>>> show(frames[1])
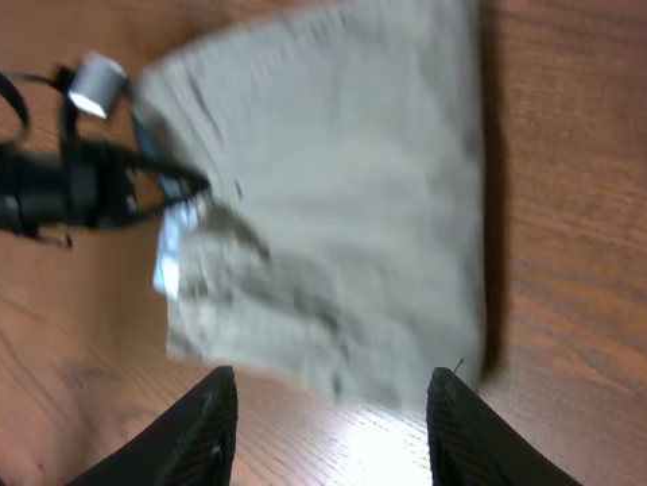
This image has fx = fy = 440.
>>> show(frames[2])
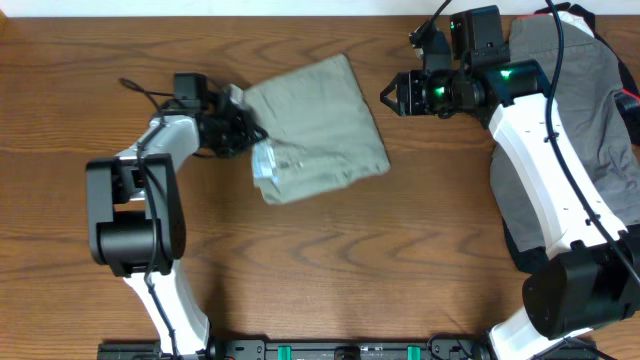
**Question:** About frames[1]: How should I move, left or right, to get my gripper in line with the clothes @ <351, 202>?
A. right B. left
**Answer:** A. right

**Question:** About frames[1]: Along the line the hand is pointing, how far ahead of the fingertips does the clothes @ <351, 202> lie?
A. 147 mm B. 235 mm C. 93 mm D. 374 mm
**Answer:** B. 235 mm

